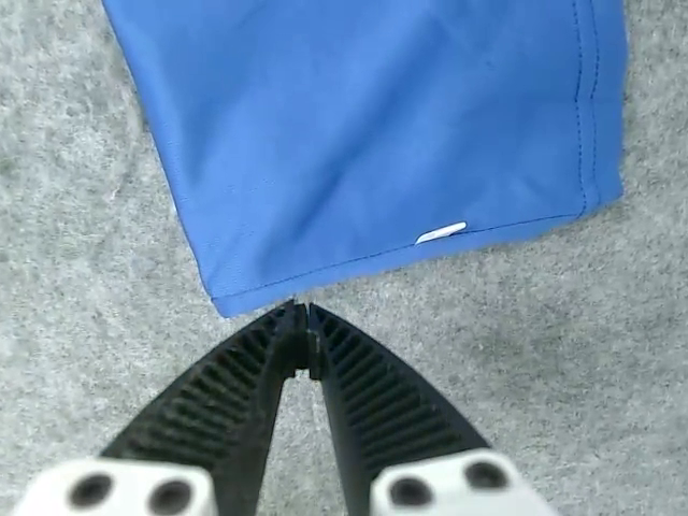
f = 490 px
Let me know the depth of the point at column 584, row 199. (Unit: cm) Approximately 19.4 centimeters.
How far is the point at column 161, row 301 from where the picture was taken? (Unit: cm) Approximately 23.1 centimeters.
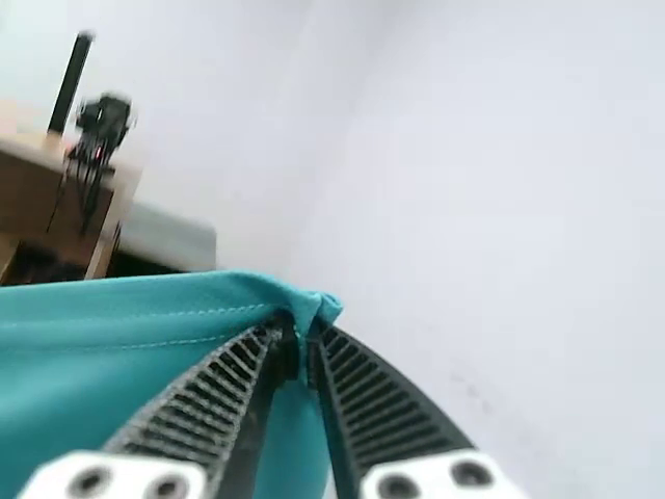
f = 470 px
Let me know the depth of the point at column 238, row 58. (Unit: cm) Approximately 161.5 centimeters.
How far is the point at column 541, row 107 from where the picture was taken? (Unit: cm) Approximately 82.6 centimeters.
